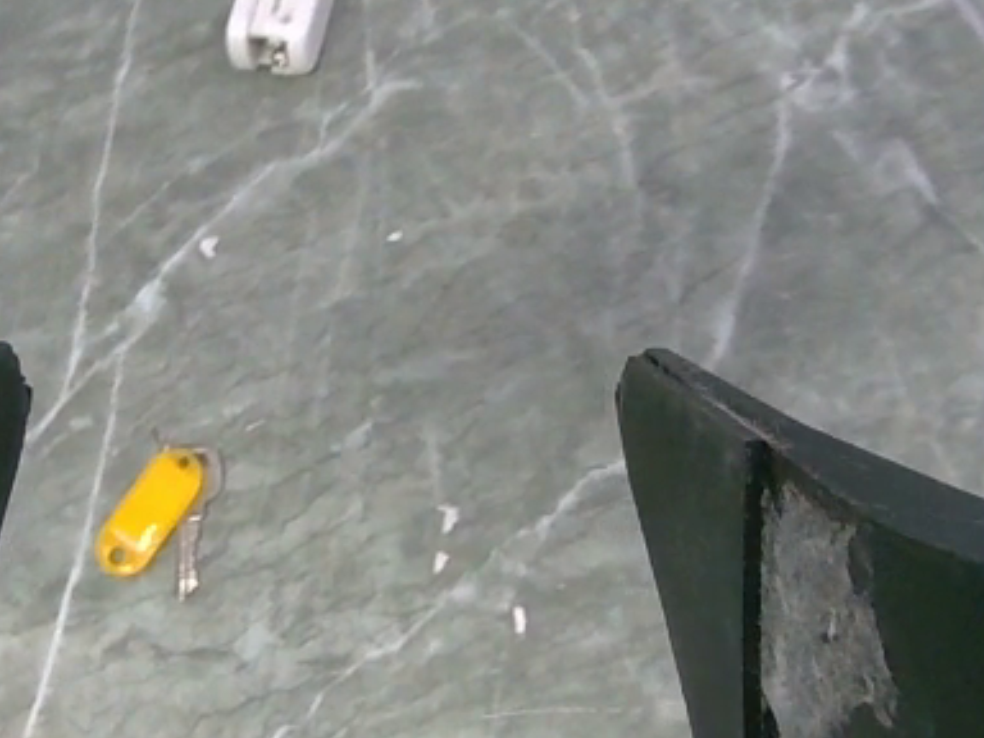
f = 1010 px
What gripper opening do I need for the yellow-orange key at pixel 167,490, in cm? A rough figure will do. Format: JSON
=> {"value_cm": 2}
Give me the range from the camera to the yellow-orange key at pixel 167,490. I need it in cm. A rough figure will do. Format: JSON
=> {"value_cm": 36}
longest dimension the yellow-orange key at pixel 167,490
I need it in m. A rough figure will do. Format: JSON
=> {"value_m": 0.05}
